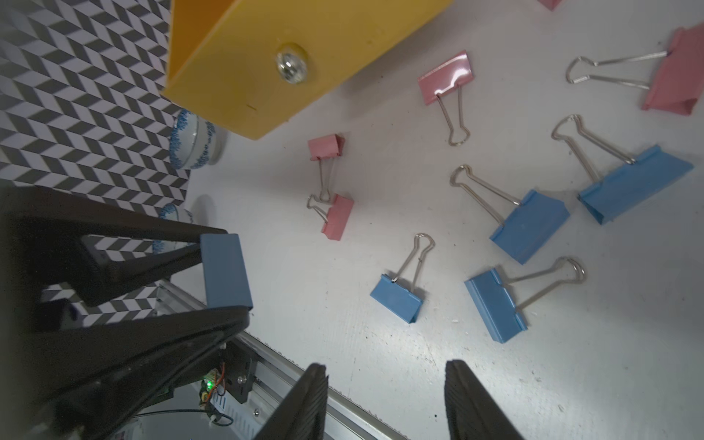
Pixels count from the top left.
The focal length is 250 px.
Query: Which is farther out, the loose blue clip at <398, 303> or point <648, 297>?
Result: The loose blue clip at <398, 303>.
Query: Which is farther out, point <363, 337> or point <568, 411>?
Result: Point <363, 337>.
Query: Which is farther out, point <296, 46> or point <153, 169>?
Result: Point <153, 169>.
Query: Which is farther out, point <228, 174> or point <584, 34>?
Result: Point <228, 174>.
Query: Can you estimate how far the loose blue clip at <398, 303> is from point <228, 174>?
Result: Approx. 0.375 m.
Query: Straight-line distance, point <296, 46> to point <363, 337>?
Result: Approx. 0.244 m.
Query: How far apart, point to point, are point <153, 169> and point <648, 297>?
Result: Approx. 0.798 m.
